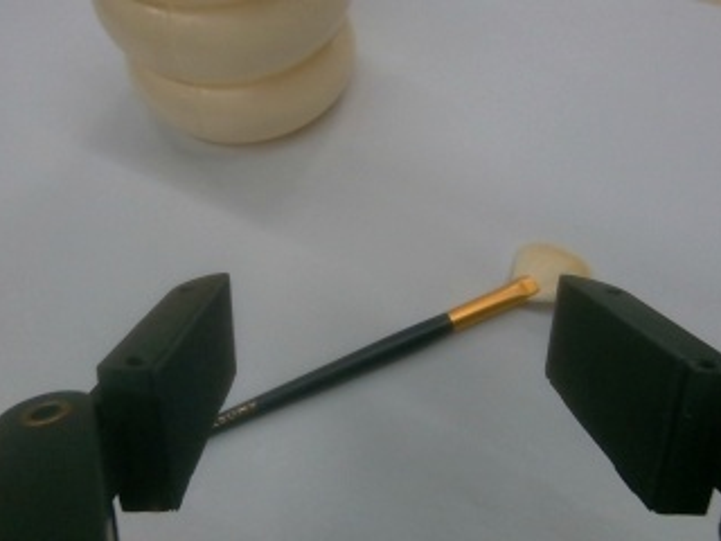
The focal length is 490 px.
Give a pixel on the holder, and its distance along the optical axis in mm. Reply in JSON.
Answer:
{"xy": [230, 68], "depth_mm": 178}

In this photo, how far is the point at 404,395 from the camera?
167 mm

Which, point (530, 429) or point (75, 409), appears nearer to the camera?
point (75, 409)

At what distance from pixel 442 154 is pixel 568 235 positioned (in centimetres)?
6.3

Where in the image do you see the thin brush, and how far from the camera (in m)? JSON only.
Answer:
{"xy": [377, 348], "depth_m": 0.169}

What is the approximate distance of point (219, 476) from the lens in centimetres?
15.5

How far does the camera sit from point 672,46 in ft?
0.802

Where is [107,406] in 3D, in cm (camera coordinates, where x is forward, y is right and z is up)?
(6.6, -3.5, -1.9)

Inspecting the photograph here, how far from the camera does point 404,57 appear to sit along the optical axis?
0.245m

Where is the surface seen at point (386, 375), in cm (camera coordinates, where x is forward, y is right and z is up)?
(17.0, 0.9, -3.6)

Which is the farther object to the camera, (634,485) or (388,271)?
(388,271)

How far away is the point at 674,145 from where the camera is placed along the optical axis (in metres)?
0.216

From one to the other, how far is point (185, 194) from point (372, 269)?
0.087m

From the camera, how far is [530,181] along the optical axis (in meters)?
0.207

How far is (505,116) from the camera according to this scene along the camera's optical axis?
225 mm

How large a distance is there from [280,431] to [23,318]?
109 mm

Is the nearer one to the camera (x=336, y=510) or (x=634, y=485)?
(x=634, y=485)

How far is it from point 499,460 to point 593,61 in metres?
0.196

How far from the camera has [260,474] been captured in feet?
0.510
